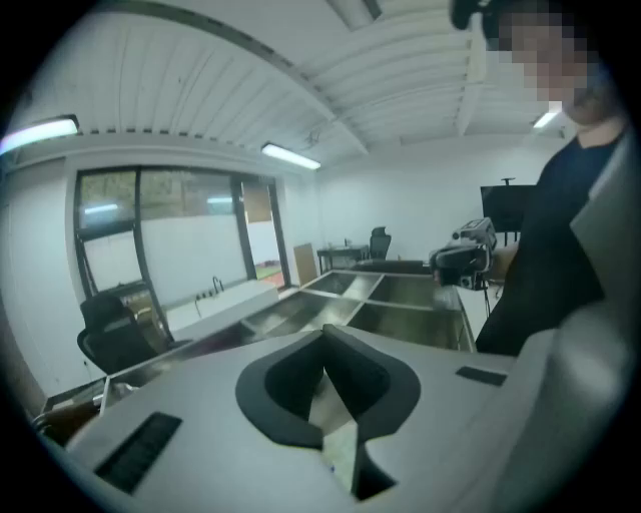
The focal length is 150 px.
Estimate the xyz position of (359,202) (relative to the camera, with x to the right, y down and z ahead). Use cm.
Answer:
(75.0, -106.1, 289.6)

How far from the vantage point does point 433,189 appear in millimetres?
2123

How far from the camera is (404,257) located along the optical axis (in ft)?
8.754

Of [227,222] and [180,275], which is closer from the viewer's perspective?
[180,275]

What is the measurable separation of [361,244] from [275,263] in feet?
5.828

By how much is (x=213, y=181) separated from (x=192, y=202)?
505mm

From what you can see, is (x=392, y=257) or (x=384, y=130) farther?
(x=392, y=257)

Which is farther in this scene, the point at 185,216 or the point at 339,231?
the point at 339,231

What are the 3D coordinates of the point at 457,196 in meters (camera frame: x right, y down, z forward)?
(2.260, -0.983, 1.929)

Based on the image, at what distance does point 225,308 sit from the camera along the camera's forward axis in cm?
153.0

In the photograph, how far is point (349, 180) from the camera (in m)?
2.892

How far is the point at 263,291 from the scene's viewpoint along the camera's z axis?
194.6 centimetres

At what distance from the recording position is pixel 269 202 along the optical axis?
2.869 metres

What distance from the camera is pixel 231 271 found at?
229.7cm

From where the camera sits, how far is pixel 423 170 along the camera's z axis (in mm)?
2127

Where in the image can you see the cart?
[401, 296]

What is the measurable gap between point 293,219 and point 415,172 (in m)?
2.455

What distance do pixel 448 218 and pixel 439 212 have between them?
0.188 metres
